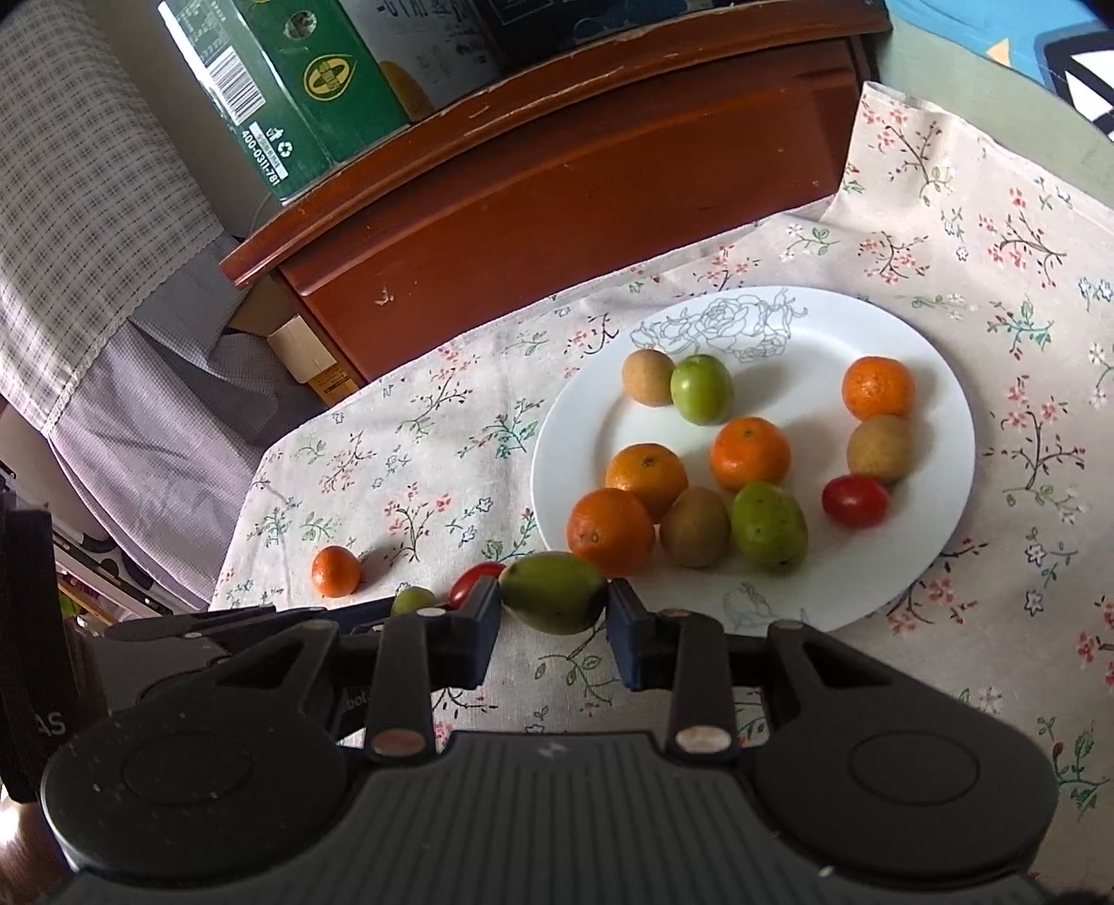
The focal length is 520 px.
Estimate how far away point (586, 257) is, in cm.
33.9
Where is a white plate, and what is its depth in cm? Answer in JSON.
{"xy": [933, 501], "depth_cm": 15.5}
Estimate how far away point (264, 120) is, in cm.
23.8
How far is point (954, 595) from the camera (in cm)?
13.8
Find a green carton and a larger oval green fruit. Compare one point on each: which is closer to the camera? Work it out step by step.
Green carton: at (279, 83), depth ~ 21.9 cm
Larger oval green fruit: at (553, 588), depth ~ 13.8 cm
Comparison: 13.8 < 21.9
Closer: larger oval green fruit
